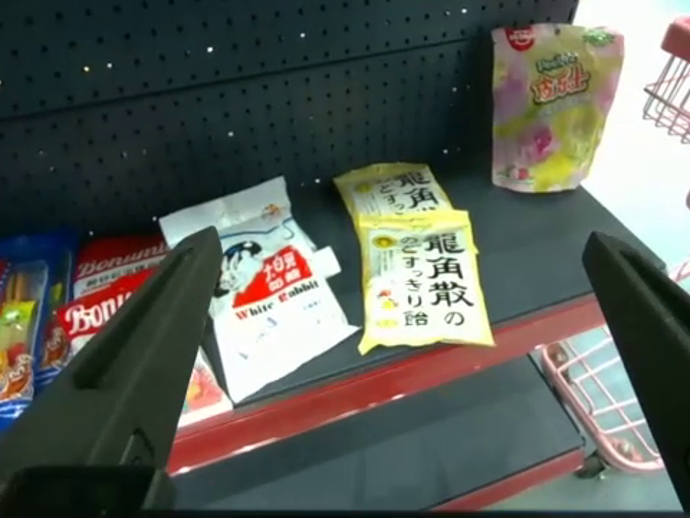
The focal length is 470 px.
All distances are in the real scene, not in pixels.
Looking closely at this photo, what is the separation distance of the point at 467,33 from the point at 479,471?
65.5 centimetres

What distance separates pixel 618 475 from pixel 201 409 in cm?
84.1

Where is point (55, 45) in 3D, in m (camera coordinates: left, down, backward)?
(0.265, -0.196, -0.451)

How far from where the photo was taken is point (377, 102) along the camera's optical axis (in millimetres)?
594

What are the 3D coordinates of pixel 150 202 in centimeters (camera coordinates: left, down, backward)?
(23.6, -6.8, -59.0)

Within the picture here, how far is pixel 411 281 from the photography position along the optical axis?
497 millimetres

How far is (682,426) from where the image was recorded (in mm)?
86

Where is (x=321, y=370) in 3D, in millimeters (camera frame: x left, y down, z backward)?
(21, 108, -454)

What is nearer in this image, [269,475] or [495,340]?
[495,340]

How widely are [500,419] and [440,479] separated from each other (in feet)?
0.503

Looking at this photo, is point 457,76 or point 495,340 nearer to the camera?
point 495,340

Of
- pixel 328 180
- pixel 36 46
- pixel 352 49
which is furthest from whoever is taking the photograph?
pixel 328 180

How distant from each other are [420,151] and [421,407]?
0.450m

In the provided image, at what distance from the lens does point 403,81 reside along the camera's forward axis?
58.4 centimetres

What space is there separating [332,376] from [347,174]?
29.6 centimetres

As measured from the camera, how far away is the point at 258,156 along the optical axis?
1.946 feet

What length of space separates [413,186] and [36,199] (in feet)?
1.436

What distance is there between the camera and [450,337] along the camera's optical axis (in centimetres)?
45.2

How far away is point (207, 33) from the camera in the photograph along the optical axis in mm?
483

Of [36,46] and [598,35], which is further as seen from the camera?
[598,35]

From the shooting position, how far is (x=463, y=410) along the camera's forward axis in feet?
2.701

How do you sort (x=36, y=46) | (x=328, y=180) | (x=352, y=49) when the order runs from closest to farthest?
1. (x=36, y=46)
2. (x=352, y=49)
3. (x=328, y=180)

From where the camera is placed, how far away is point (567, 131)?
0.585 m
